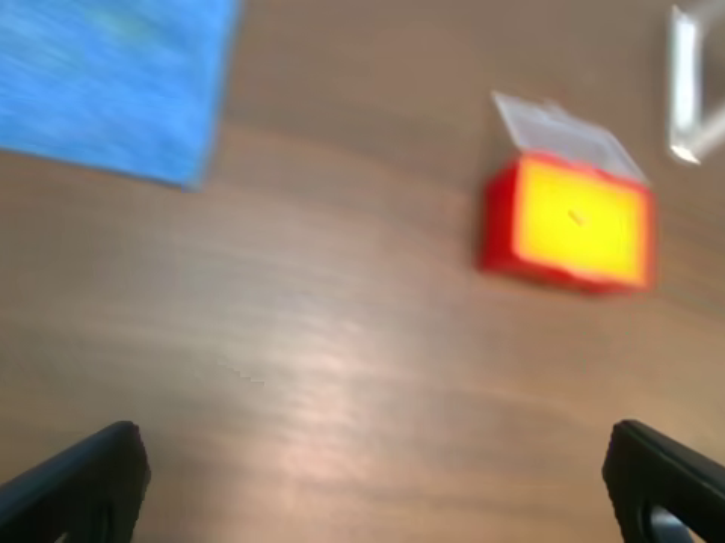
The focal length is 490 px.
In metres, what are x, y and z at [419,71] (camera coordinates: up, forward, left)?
(0.172, 0.421, -0.049)

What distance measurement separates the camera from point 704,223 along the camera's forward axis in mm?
487

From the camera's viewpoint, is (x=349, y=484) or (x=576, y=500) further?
(x=576, y=500)

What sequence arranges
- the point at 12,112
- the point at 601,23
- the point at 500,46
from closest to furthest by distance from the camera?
1. the point at 12,112
2. the point at 500,46
3. the point at 601,23

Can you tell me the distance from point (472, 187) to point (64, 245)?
1.011 feet

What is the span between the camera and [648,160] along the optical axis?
0.480m

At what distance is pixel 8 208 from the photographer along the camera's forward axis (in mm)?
314

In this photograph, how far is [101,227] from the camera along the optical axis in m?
0.328

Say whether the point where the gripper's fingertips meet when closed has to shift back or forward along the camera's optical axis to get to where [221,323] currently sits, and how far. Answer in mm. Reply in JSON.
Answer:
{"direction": "forward", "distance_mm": 242}

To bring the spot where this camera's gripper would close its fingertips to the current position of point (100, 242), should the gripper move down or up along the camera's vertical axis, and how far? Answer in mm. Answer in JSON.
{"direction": "up", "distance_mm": 56}

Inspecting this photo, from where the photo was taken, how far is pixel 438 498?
0.361m

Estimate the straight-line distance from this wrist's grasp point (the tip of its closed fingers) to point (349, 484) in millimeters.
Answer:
274

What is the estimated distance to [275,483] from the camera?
33.1cm

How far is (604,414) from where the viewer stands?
1.356 ft

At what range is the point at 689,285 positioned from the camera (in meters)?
0.466

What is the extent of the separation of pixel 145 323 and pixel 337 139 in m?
0.197

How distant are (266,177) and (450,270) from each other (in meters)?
0.162

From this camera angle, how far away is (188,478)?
0.316 m

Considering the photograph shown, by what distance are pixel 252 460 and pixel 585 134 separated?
0.405 m

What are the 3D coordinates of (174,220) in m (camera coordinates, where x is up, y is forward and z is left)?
(0.035, 0.342, 0.131)

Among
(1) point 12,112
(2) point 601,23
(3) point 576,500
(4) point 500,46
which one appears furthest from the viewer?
(2) point 601,23

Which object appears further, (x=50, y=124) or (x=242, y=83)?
(x=242, y=83)

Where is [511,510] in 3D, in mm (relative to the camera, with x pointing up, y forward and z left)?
(-185, 375, -115)

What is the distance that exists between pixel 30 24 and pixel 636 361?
542mm

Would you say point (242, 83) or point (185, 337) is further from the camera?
point (242, 83)

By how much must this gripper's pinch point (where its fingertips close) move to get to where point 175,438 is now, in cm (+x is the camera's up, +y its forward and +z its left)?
(-7.3, 22.2, 12.2)

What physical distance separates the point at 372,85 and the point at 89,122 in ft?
0.702
